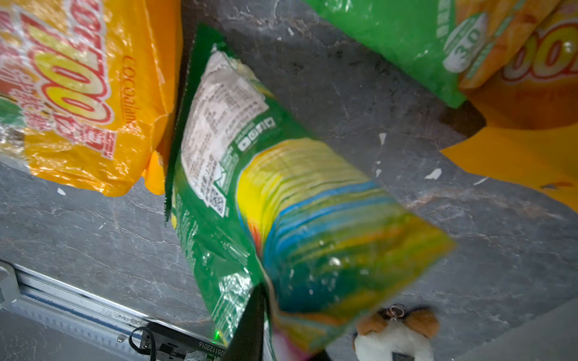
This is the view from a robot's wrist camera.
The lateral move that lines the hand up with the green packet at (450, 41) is 78 millimeters right.
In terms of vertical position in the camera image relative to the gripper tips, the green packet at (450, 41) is further up.
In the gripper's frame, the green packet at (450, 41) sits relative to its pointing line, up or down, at 99 millimeters up.
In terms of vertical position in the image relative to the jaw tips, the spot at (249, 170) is further up.
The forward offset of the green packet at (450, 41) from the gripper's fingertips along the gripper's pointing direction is 42 millimeters.
